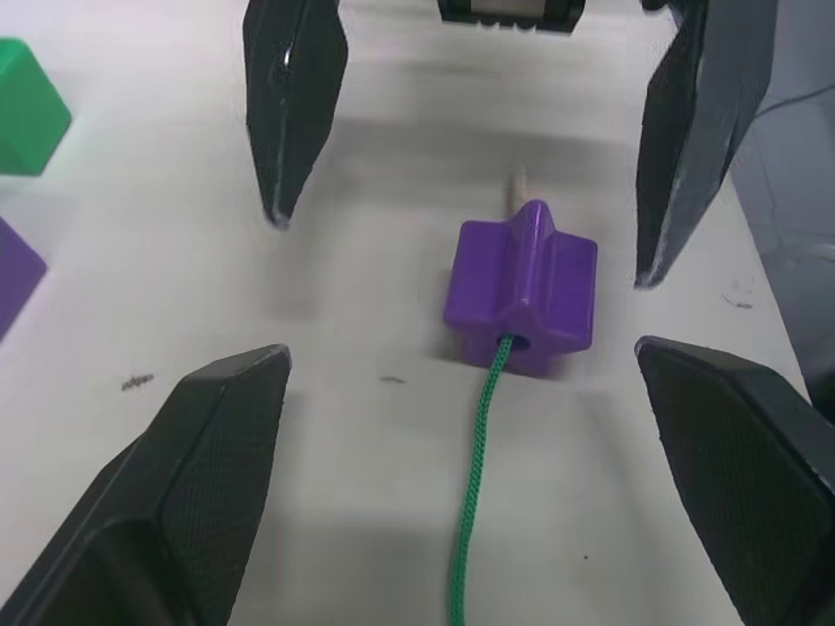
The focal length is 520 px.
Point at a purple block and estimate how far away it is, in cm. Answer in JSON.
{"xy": [521, 286], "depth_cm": 10.5}
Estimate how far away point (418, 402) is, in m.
0.12
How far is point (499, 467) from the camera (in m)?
0.11
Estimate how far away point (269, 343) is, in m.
0.13
